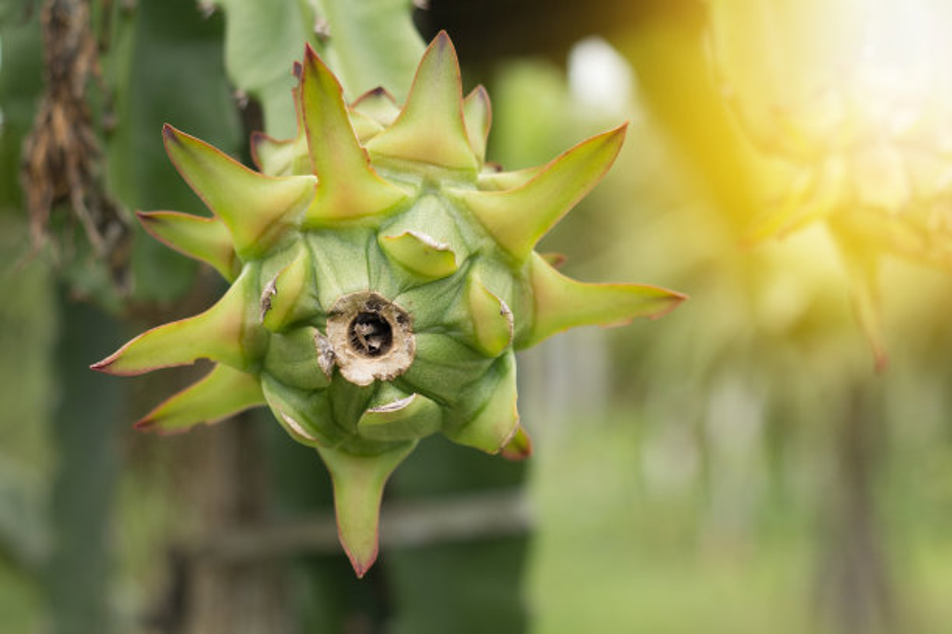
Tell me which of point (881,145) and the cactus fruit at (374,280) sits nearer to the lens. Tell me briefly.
The closer one is the cactus fruit at (374,280).
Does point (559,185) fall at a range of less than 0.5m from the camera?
yes
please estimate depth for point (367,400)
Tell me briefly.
It's roughly 0.314m from the lens.
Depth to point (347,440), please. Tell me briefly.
Close to 0.329m.
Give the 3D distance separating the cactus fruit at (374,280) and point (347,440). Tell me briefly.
Approximately 0.038m.
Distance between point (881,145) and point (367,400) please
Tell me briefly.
About 0.174m apart.
